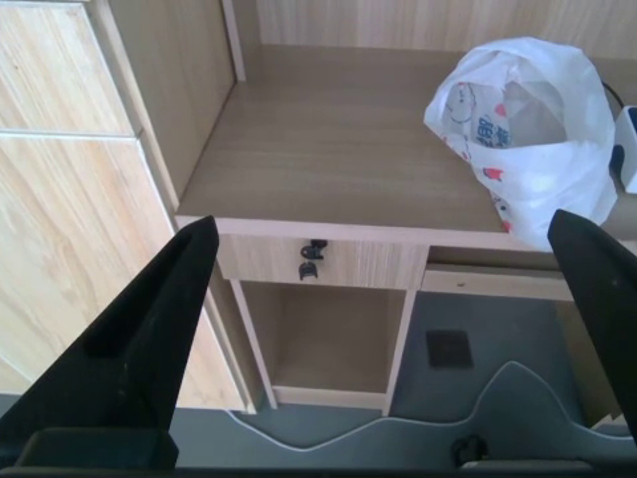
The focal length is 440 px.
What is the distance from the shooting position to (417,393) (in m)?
1.044

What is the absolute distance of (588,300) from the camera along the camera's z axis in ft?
0.347

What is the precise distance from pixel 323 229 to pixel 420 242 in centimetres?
11.9

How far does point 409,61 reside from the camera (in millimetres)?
772

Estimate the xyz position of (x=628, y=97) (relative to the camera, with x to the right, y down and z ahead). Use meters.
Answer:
(0.519, -0.237, 0.702)

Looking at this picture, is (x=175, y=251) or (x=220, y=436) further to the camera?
(x=220, y=436)

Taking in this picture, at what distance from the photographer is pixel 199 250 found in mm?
120

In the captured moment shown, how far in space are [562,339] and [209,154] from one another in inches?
40.31

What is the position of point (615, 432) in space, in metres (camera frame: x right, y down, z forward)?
(0.691, 0.450, 0.963)

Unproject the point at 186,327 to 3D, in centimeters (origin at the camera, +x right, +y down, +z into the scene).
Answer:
(-3.3, 2.3, 11.1)

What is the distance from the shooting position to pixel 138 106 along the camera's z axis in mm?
446

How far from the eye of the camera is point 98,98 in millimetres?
424

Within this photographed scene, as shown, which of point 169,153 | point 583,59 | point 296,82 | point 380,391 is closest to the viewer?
point 169,153

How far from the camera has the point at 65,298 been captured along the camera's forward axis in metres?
0.682

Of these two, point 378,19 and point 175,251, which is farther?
point 378,19

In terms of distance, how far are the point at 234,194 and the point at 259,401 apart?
0.638m

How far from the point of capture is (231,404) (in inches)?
37.51

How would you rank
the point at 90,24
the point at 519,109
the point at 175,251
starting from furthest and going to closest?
1. the point at 519,109
2. the point at 90,24
3. the point at 175,251

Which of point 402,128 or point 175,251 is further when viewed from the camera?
point 402,128

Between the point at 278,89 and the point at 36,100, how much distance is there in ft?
1.204

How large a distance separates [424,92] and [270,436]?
0.811 m

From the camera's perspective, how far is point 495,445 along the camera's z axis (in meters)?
0.965

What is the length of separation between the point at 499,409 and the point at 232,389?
24.75 inches
